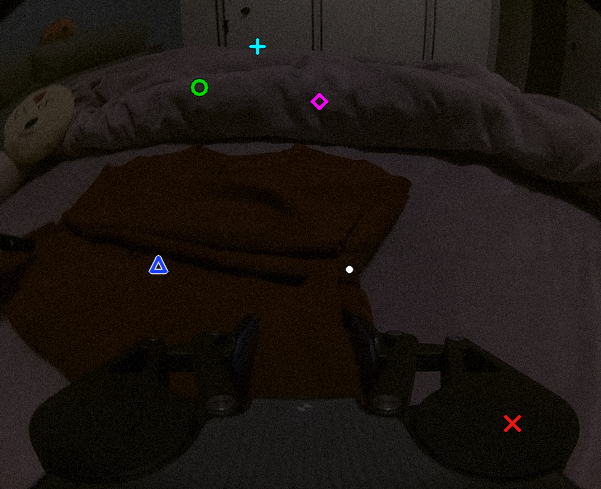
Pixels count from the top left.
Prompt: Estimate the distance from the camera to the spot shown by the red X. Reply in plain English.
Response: Measured from the camera, the spot shown by the red X is 39 millimetres away.

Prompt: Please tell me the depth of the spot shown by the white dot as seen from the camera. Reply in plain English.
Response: The z-distance from the camera to the spot shown by the white dot is 209 millimetres.

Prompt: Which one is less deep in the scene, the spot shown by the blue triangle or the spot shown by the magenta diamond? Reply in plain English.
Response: Checking the spot shown by the blue triangle against the spot shown by the magenta diamond, the one with less depth is the spot shown by the blue triangle.

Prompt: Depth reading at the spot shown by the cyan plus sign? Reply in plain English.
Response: The depth of the spot shown by the cyan plus sign is 1774 millimetres.

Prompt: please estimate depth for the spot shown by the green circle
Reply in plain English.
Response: From the lens, the spot shown by the green circle is about 452 millimetres away.

